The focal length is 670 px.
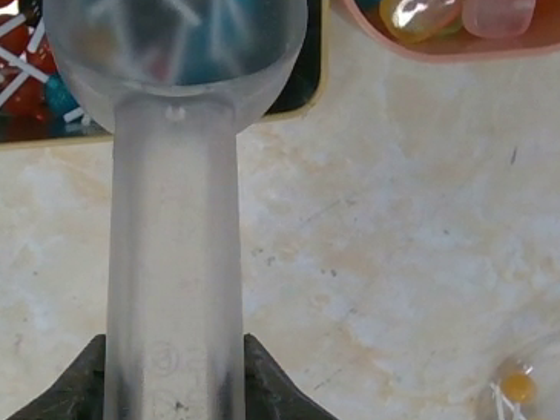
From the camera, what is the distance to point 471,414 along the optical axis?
335 mm

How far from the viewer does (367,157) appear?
0.869ft

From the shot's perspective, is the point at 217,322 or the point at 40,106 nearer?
the point at 217,322

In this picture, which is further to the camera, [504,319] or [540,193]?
[504,319]

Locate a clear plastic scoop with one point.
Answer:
[175,17]

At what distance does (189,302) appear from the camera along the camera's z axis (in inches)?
4.53

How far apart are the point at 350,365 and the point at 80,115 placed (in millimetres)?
171

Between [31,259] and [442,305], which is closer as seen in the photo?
[31,259]

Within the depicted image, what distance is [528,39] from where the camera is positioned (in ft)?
0.721

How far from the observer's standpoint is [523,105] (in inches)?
10.68

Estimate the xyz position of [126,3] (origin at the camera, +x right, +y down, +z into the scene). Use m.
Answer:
(-0.029, -0.039, 0.124)

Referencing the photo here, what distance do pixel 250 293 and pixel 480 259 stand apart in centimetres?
10.1

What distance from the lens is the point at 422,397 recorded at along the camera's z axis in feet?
1.062

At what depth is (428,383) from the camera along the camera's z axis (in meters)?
0.321

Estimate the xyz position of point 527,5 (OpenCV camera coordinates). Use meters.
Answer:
(0.075, -0.063, 0.220)

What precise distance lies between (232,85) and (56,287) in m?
0.160

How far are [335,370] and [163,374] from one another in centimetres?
20.5

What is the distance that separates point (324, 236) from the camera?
10.84 inches
